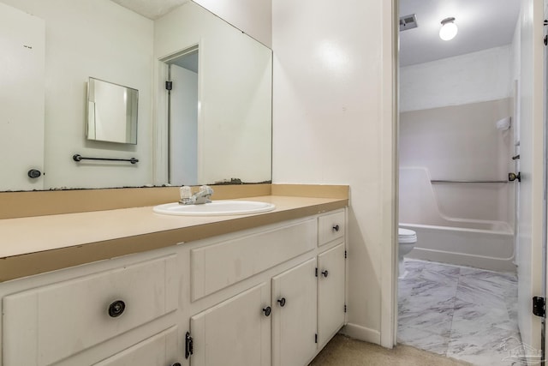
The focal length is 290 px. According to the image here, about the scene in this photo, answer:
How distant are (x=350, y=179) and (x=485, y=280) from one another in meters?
1.78

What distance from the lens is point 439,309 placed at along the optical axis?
6.28 ft

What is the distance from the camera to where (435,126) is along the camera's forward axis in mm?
3367

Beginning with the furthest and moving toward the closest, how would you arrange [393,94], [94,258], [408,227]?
1. [408,227]
2. [393,94]
3. [94,258]

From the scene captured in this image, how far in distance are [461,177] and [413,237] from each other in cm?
137

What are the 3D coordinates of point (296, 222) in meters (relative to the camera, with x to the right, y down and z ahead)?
(0.09, 0.16, 1.16)

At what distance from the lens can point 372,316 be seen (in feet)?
5.06

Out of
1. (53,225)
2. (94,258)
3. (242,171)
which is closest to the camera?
(94,258)

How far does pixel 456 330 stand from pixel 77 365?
6.12 ft

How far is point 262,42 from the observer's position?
186 cm

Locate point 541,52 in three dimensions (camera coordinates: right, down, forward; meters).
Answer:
(1.15, -0.56, 1.23)

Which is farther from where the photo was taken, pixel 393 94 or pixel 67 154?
pixel 393 94

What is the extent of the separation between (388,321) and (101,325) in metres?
1.39

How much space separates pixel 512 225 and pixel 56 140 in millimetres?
3557

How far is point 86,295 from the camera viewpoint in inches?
20.8

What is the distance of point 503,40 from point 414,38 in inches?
36.1

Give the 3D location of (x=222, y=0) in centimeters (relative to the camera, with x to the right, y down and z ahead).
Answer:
(-29, -103, 161)

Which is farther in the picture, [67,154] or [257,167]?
[257,167]

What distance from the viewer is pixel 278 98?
6.17 feet

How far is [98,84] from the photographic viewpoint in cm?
108

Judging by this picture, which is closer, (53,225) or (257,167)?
(53,225)

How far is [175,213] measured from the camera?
3.05 ft

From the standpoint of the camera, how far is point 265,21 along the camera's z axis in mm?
1874
